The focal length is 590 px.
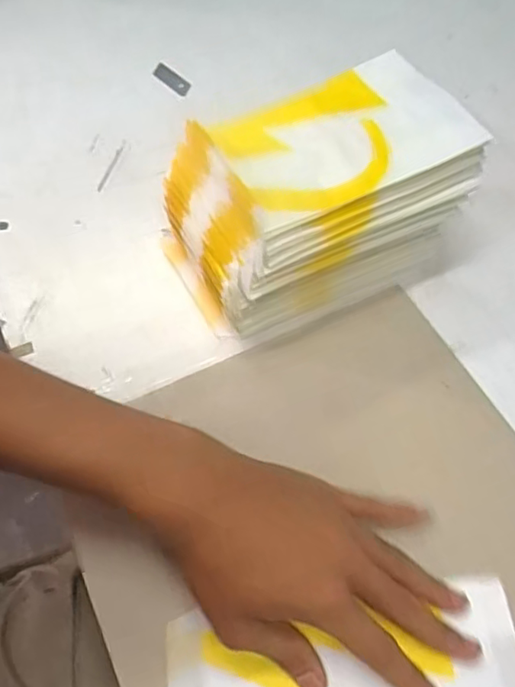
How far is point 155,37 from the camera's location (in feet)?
1.93

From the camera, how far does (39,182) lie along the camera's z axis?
0.51 meters

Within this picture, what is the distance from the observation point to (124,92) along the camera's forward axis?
557mm

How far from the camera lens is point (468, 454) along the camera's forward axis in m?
0.38

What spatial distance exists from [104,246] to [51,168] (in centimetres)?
10.7

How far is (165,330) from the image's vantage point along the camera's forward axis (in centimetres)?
43.1

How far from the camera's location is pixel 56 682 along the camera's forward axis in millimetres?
389

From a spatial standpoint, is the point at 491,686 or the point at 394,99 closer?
the point at 491,686

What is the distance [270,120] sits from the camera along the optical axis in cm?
40.4

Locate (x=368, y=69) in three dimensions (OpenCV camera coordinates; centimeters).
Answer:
(7.8, -19.2, 41.7)

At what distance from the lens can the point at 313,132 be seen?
1.304 ft

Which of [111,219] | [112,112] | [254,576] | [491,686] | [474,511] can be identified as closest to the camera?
[254,576]

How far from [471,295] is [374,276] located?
0.242 ft

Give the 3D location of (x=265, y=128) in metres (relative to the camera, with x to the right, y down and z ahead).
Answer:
(0.005, -0.144, 0.398)

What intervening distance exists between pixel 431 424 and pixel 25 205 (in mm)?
370

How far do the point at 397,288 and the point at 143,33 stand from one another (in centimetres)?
37.5

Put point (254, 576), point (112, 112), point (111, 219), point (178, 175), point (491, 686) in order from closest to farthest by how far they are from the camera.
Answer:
1. point (254, 576)
2. point (491, 686)
3. point (178, 175)
4. point (111, 219)
5. point (112, 112)

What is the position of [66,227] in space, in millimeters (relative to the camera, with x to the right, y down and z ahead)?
(-157, -96, 488)

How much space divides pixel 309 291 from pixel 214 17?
13.52 inches

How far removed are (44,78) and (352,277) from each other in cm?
37.8

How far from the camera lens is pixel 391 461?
379 mm

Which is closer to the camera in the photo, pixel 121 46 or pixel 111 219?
pixel 111 219

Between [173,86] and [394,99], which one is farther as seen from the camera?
[173,86]
